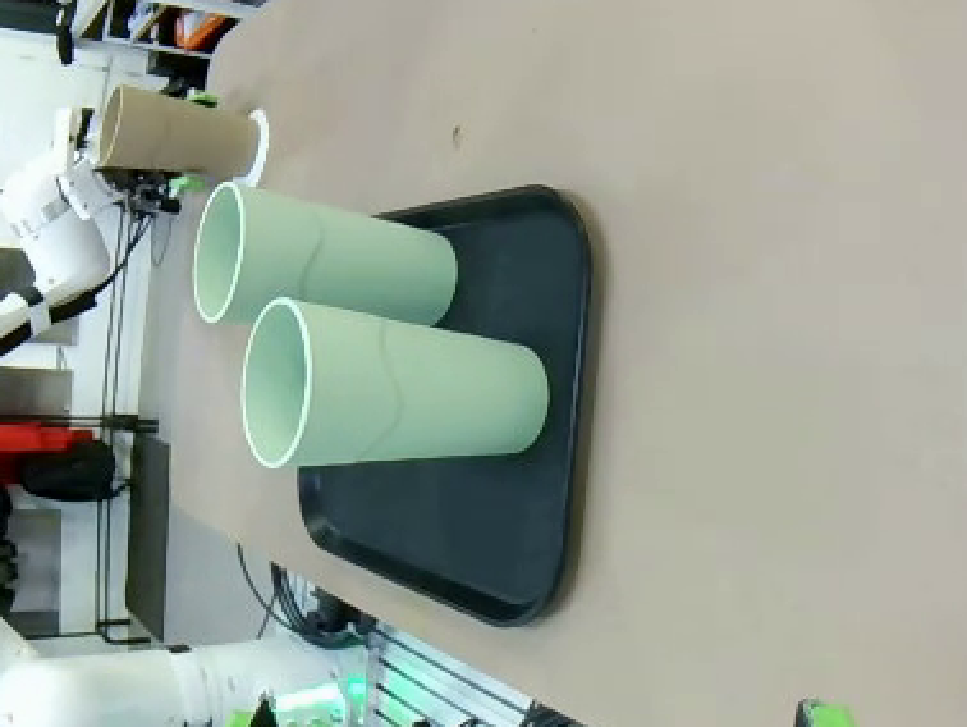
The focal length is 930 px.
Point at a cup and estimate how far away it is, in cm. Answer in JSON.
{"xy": [344, 385], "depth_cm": 44.1}
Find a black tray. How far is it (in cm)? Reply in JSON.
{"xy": [469, 531], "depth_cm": 59.9}
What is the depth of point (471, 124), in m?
0.603
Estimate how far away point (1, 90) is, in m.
3.548
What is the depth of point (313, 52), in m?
0.814
